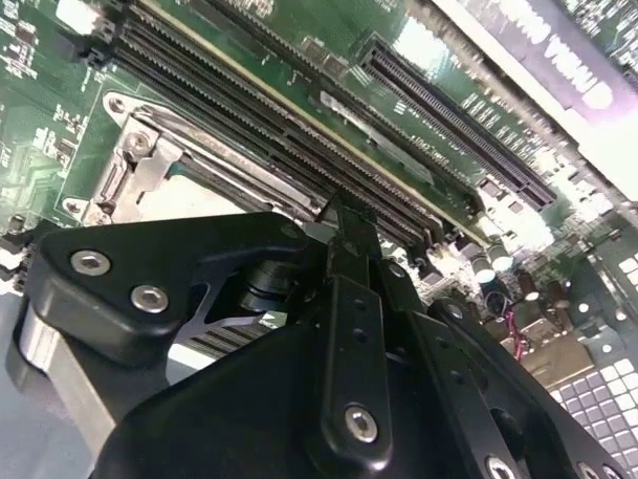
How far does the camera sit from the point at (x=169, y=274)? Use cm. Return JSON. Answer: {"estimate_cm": 8.0}
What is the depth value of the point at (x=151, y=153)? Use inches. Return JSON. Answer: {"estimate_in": 6.1}
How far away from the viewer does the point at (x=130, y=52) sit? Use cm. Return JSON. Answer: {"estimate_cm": 13.4}
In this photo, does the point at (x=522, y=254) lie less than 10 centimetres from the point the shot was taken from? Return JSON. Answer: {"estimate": false}
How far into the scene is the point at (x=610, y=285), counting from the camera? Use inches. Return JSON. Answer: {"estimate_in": 6.7}
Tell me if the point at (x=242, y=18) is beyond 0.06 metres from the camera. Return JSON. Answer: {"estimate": true}
